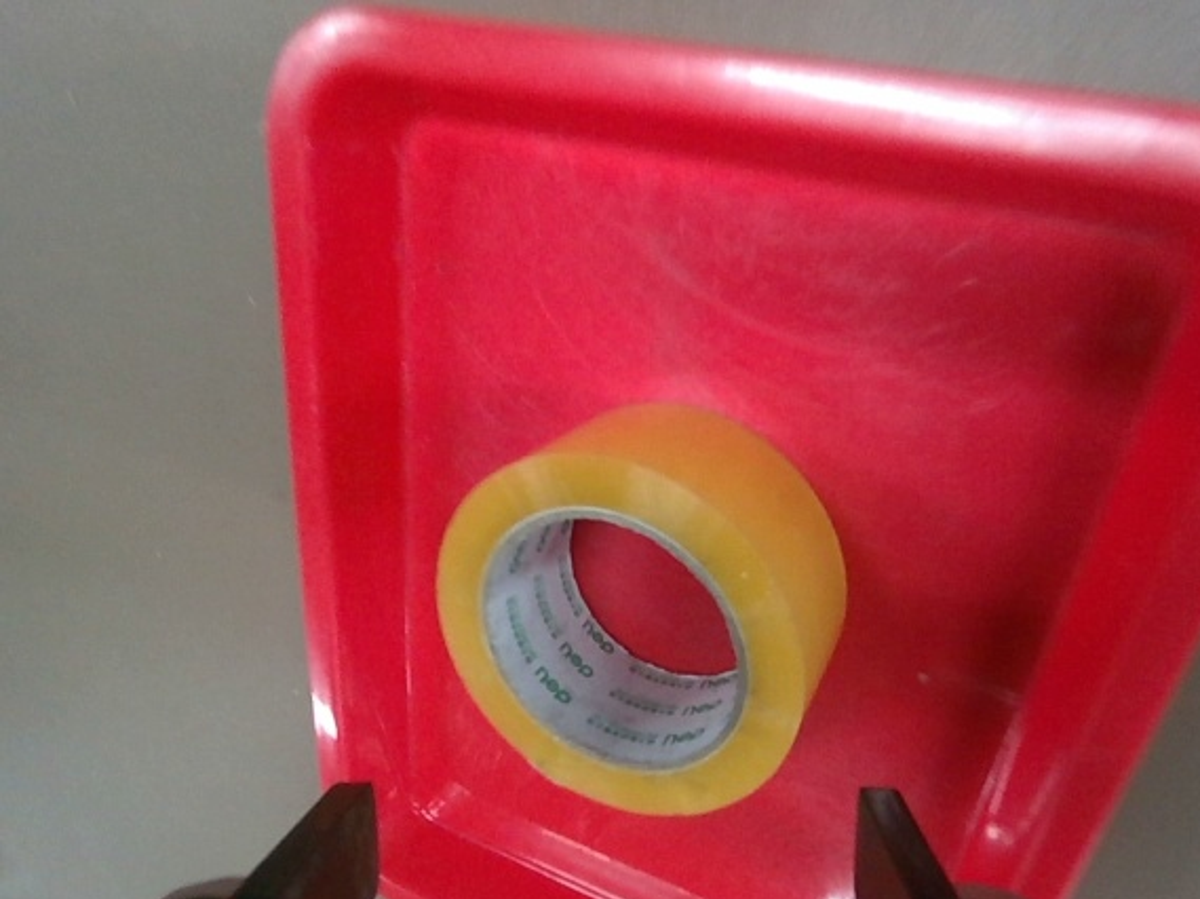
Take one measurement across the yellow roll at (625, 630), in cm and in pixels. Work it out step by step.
Physical span ~ 11.9 cm
Opposite edges: (482, 708), (827, 522)
Span in the image = sqrt((827 - 482)**2 + (708 - 522)**2) = 392 px
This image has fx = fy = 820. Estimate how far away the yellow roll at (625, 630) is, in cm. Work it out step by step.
Distance from the camera = focal length * physical span / span in the image = 820 * 11.9 / 392 = 24.9 cm
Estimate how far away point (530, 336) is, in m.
0.255
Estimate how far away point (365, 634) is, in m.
0.309
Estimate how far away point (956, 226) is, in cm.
19.7
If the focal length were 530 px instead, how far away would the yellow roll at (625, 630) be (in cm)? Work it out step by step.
Distance from the camera = focal length * physical span / span in the image = 530 * 11.9 / 392 = 16.1 cm
